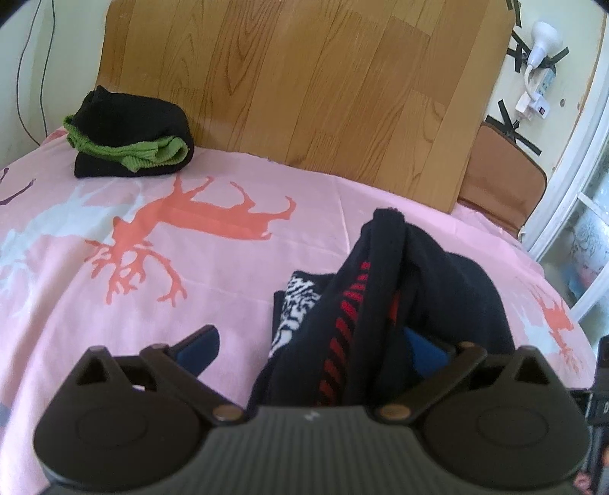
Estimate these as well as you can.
Guess how far the point at <269, 142> is from the lens. Reply in plain English. The camera's distance to the point at <269, 142> comes out to 48.4 cm.
farther from camera: the point at <422, 406> than the point at <235, 37>? Write 1 for yes and 0 for no. 0
How far does the camera sit from the point at <172, 167>? Reply in plain English. The distance from the camera to the point at <172, 167> is 32.2 cm.
Which is the far one, the point at <336, 129> or the point at <472, 363>? Reply in plain English. Depth comparison of the point at <336, 129> and the point at <472, 363>: the farther is the point at <336, 129>.
Please determine how far apart the point at <235, 37> and the point at <172, 167> are. Reply in plain English. The point at <235, 37> and the point at <172, 167> are 26.2 cm apart.
what is distance of the point at <280, 120> to the camera
Reply in plain English. The point at <280, 120> lies at roughly 46.0 cm from the camera.
